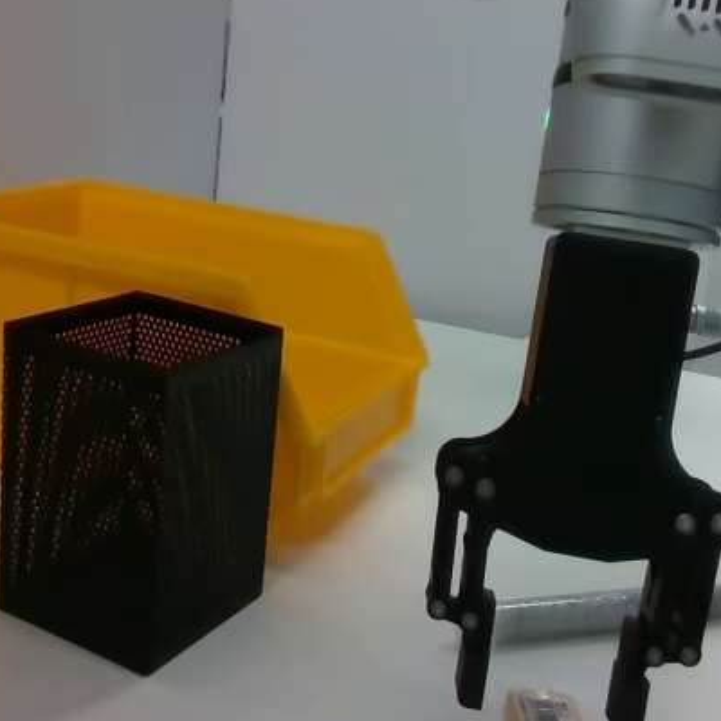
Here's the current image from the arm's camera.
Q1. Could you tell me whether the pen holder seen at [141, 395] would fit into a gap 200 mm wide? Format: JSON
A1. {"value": true}

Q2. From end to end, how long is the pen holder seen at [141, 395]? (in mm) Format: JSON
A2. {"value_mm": 138}

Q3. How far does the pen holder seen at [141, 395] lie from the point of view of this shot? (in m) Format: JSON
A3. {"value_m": 0.350}

